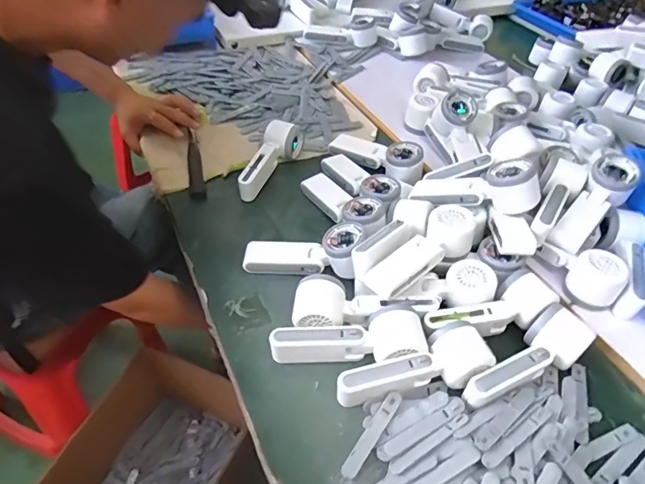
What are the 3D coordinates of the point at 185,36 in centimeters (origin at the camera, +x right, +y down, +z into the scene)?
(-33.2, -49.7, 110.4)

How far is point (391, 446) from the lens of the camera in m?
0.44

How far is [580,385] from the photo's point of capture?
0.50 metres

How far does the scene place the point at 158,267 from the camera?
88.0 centimetres

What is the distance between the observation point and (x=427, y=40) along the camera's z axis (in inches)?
40.42

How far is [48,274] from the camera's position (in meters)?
0.71

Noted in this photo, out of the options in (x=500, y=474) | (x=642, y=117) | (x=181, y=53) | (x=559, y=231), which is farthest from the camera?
(x=181, y=53)

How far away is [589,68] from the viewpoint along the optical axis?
0.98 m

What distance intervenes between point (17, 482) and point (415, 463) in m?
1.05

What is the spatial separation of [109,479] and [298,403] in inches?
30.65

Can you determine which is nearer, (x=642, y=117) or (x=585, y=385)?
(x=585, y=385)

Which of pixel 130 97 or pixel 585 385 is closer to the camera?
pixel 585 385

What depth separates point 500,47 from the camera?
143.9cm

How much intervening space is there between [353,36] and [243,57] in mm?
263

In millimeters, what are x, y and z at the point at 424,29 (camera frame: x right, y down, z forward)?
(234, -486, 1047)

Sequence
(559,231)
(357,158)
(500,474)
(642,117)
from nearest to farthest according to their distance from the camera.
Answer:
(500,474)
(559,231)
(357,158)
(642,117)

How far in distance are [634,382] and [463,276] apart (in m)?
0.21

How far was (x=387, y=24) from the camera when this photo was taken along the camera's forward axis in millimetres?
1170

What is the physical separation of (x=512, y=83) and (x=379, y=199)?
460mm

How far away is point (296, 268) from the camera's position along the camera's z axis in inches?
23.59

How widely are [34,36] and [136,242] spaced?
36.6 centimetres

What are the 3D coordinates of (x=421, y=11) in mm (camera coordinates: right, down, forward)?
(255, -593, 1178)

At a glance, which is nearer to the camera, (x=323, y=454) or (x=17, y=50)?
(x=323, y=454)
